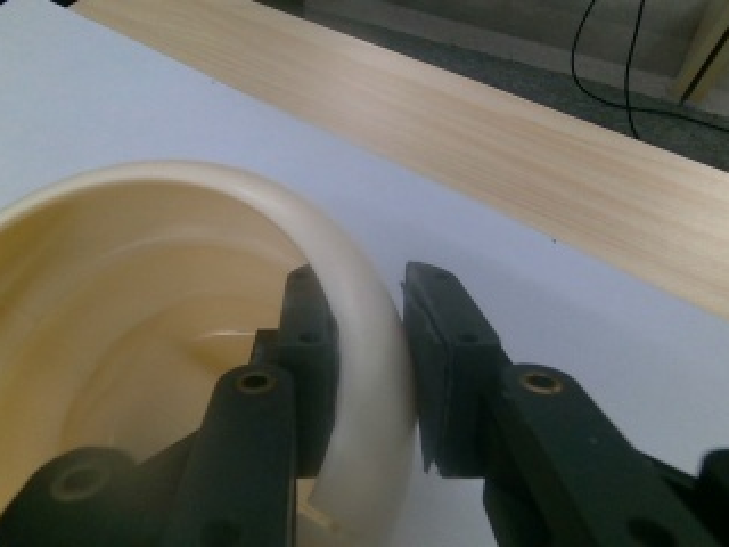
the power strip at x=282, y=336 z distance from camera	No power strip in this image.
distance from camera to pixel x=181, y=388	16.3 centimetres.
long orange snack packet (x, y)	Not in this picture.
